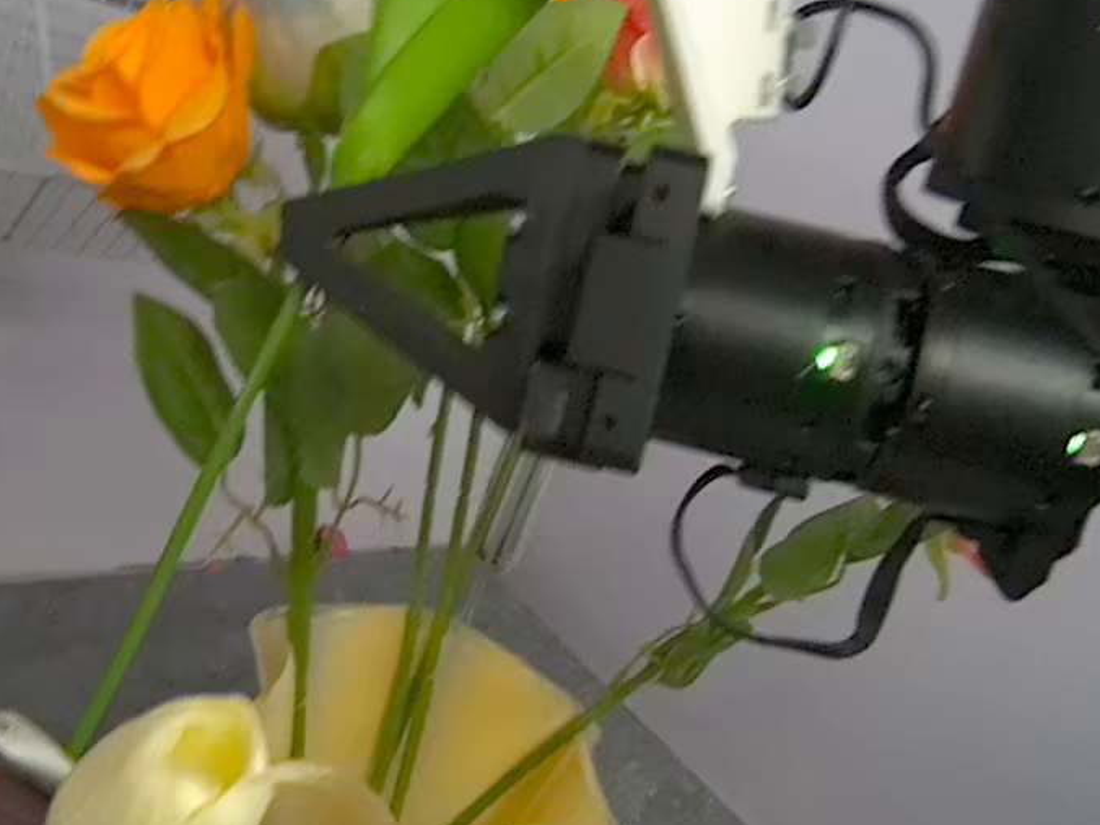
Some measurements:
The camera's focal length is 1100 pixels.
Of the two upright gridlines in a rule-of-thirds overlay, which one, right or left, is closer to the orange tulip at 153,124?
Left
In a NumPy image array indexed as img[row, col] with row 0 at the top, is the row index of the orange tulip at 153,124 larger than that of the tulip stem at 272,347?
No
